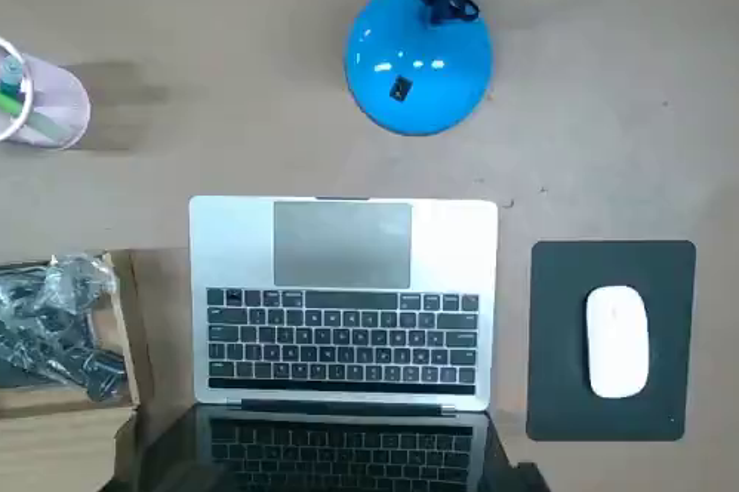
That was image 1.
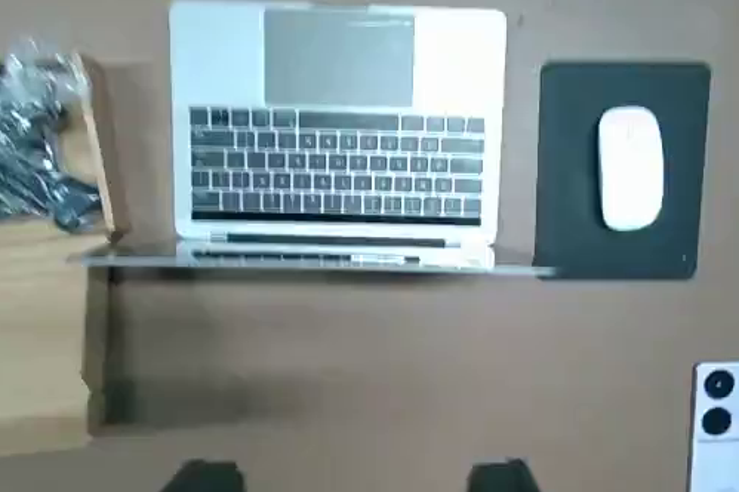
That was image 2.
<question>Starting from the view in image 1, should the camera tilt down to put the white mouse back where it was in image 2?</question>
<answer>Yes.</answer>
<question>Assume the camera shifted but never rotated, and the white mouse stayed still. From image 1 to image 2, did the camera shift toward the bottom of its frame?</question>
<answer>Yes.</answer>
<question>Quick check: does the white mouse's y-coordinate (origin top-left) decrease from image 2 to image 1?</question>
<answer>No.</answer>
